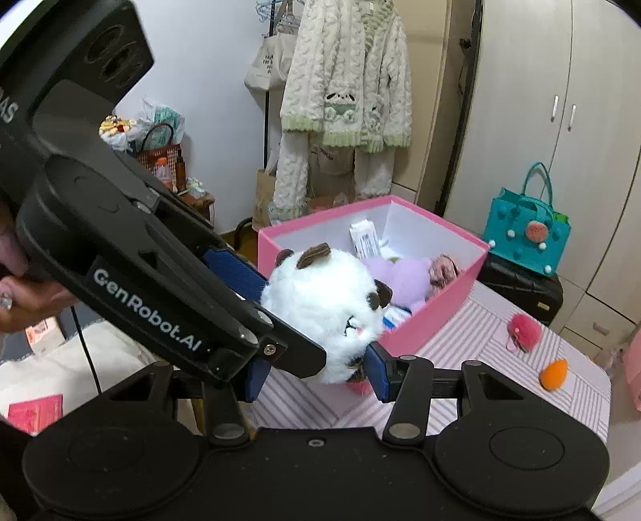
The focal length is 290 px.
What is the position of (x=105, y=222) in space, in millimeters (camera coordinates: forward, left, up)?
(63, 54, 15)

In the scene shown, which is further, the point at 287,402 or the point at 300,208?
the point at 300,208

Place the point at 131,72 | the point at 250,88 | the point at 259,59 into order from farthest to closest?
1. the point at 250,88
2. the point at 259,59
3. the point at 131,72

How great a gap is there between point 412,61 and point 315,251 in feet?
4.250

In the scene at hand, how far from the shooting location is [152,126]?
93.4cm

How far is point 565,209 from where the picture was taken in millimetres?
782

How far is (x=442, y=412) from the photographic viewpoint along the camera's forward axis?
29.4cm

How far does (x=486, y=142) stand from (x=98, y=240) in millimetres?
1175

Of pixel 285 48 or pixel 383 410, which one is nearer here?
pixel 383 410

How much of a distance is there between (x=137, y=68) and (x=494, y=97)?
3.731 feet

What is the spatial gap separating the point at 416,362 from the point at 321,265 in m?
0.067

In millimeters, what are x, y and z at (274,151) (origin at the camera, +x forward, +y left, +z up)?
(1444, 210, 657)

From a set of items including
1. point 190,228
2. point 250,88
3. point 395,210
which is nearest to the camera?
point 190,228

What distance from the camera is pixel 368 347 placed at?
0.135 meters

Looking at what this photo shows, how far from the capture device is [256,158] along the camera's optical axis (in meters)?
1.513

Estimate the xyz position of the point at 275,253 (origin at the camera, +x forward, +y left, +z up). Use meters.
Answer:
(0.333, 0.044, 0.028)

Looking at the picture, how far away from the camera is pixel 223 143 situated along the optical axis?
1336 mm

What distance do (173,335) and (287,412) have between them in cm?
24.8

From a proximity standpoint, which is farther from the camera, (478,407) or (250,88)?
(250,88)

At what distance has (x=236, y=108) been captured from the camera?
1.271 metres

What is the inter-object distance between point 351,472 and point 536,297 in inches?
41.27

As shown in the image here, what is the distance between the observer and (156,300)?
0.219 ft

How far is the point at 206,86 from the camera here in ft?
3.610
